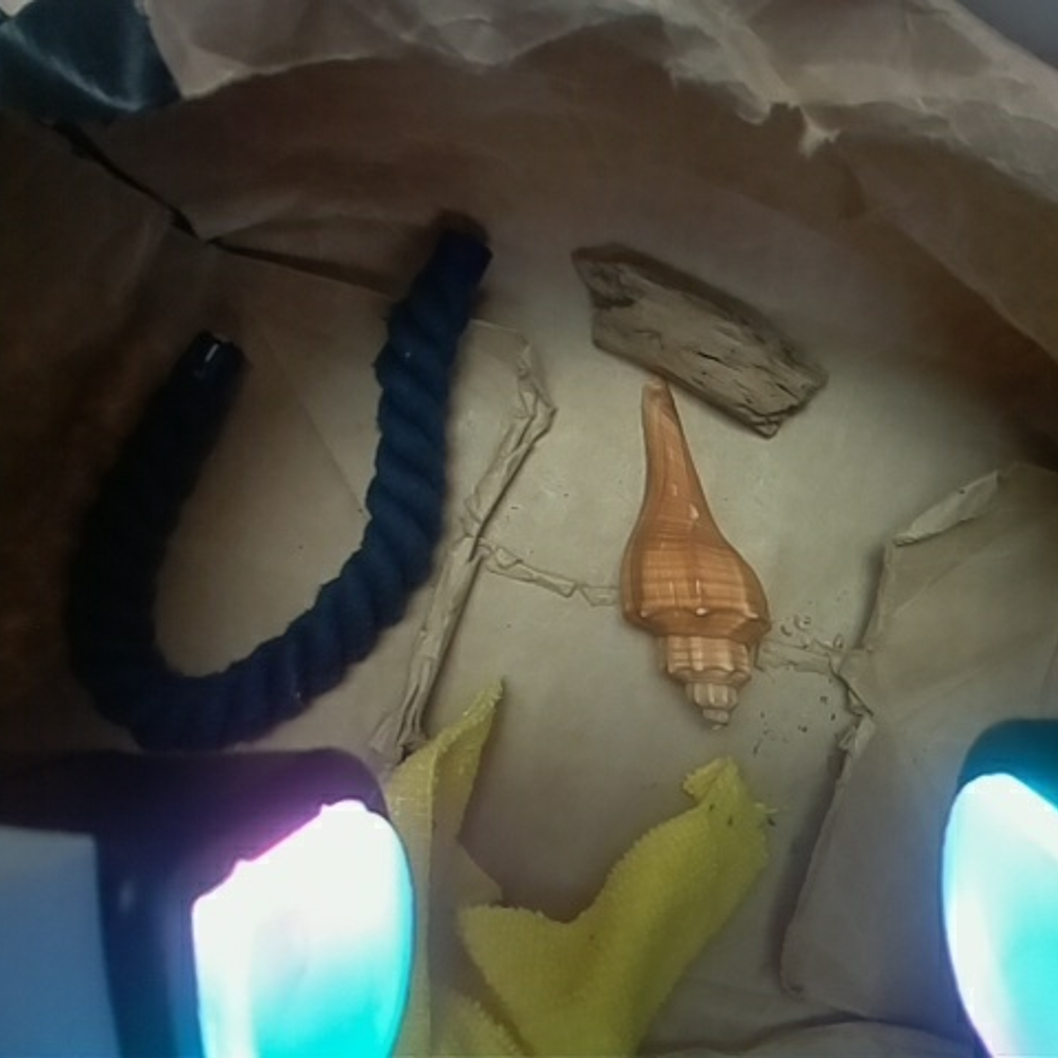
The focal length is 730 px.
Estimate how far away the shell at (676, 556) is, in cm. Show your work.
Real span ≈ 2.6 cm
Edges: (620, 583), (722, 536)
Apparent span = √((722 - 620)² + (583 - 536)²) = 112 px
Distance = focal length · real span / apparent span = 730 · 2.6 / 112 = 16.9 cm
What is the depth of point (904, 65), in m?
0.10
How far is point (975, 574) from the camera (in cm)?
18.0
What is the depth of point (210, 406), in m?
0.18
